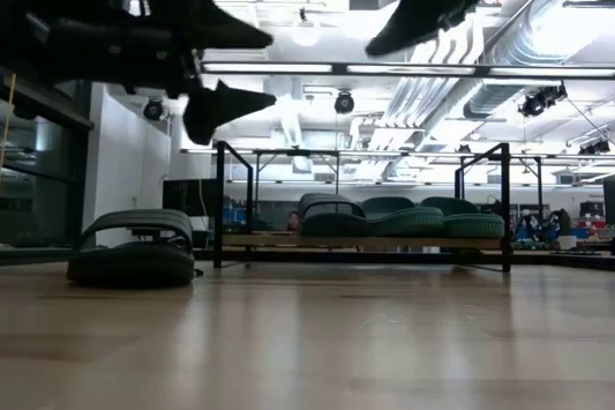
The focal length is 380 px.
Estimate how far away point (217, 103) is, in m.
0.41
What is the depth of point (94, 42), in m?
0.34
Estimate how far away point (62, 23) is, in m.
0.34
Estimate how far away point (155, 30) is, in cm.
35.6
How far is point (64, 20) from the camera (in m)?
0.35
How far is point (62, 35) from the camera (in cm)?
34.1
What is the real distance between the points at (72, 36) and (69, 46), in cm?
1.0
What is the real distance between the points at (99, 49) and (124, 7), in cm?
6.3
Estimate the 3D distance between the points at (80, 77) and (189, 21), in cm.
14.0
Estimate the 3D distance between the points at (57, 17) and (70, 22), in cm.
3.4
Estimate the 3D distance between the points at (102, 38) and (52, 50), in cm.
4.6
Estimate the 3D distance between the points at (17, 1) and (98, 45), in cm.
7.7
